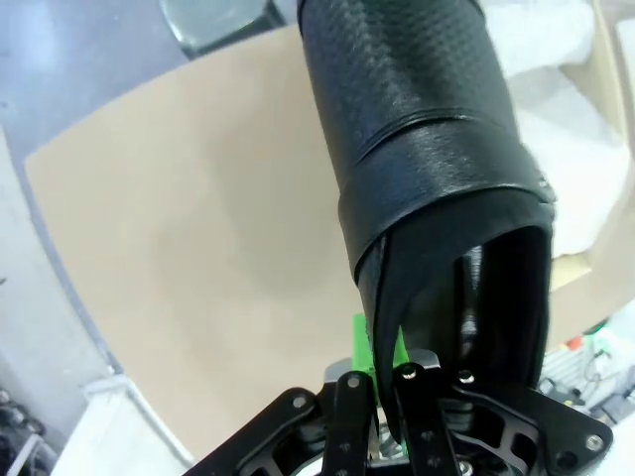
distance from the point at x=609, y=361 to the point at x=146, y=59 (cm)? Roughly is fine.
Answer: Around 180 centimeters.
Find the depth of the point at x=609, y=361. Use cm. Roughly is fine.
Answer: Around 72 centimeters.
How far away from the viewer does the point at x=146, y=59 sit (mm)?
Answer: Around 1114 millimeters.
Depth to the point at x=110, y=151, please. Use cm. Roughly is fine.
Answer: Around 38 centimeters.
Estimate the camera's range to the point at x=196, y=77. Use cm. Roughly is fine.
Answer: Around 37 centimeters.
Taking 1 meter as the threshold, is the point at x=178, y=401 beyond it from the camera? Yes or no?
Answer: No.
